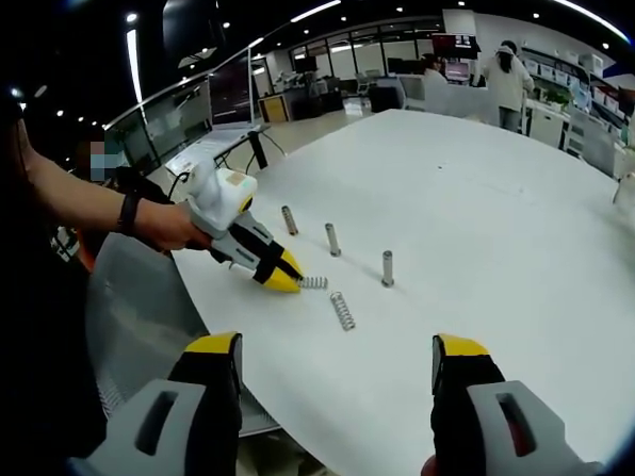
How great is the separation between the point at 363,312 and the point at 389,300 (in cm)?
3.6

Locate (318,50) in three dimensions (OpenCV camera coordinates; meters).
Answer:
(-0.086, -4.790, 4.297)

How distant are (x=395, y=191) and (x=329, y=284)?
10.08 inches

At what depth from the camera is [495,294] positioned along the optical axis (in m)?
0.223

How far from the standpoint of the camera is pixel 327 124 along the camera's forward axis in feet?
12.548

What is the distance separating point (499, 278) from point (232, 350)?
0.329 metres

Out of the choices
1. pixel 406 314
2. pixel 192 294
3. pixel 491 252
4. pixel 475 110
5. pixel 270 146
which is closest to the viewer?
pixel 406 314

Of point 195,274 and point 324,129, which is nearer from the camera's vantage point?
point 195,274

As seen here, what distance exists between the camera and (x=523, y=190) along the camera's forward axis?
13.84 inches

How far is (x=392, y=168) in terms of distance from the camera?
0.516m

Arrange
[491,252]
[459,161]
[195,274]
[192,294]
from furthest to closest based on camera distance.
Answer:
[459,161], [195,274], [192,294], [491,252]

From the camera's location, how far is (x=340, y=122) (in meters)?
3.703

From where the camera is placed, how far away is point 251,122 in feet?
1.777

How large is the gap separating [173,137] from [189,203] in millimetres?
6208

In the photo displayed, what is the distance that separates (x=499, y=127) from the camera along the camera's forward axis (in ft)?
2.731

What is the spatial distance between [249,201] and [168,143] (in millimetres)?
6251

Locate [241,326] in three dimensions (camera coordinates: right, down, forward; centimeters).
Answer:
(-10.9, 12.4, 28.9)

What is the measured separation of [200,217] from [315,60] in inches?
220.57

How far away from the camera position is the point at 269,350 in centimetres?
25.4

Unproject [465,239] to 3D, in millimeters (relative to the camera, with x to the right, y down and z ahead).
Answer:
(235, 1, 306)

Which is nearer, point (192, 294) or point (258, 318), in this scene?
point (258, 318)

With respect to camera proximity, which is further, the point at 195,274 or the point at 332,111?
the point at 332,111

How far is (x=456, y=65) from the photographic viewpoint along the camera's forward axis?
1.961m
